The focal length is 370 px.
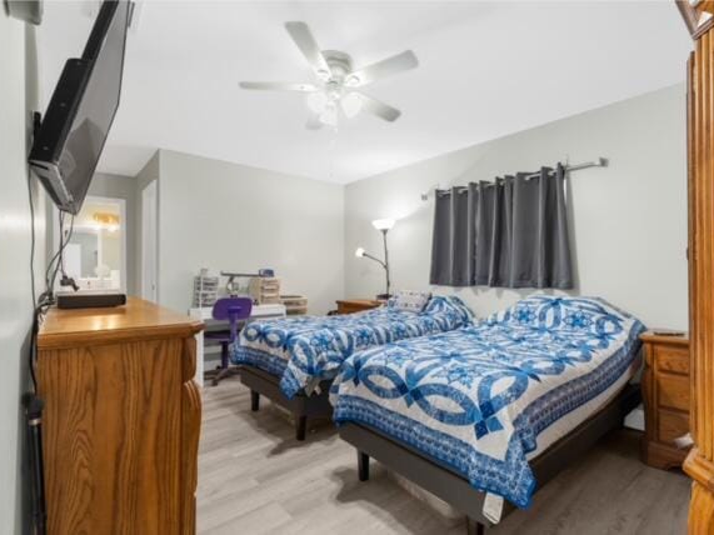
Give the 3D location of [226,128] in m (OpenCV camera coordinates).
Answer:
(-1.23, -1.32, 3.55)

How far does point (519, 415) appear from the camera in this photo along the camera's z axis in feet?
4.89

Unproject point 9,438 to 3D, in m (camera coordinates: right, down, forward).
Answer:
(-0.62, 0.30, 0.68)

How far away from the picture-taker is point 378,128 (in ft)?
11.5

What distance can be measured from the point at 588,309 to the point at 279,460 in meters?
2.45

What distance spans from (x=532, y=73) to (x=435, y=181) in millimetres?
1885

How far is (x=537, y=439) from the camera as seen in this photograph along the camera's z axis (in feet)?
5.13

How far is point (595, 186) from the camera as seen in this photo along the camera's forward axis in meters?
3.02

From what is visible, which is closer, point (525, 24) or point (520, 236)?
point (525, 24)

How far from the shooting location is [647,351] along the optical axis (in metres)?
2.30

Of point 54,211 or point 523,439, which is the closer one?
point 523,439

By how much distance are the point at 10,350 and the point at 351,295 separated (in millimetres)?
4894

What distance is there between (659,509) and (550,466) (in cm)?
69

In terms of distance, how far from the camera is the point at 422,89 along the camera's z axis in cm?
273

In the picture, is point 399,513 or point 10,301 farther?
point 399,513

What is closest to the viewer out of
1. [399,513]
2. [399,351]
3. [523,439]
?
[523,439]

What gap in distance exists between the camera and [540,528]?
1663 millimetres

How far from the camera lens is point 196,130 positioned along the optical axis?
143 inches

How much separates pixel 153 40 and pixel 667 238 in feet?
12.0

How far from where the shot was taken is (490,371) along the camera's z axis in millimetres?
1725

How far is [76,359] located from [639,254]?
134 inches

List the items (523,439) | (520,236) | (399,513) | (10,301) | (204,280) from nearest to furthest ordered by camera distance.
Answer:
(10,301)
(523,439)
(399,513)
(520,236)
(204,280)

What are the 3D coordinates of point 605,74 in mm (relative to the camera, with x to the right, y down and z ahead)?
(1714, -1329, 2494)
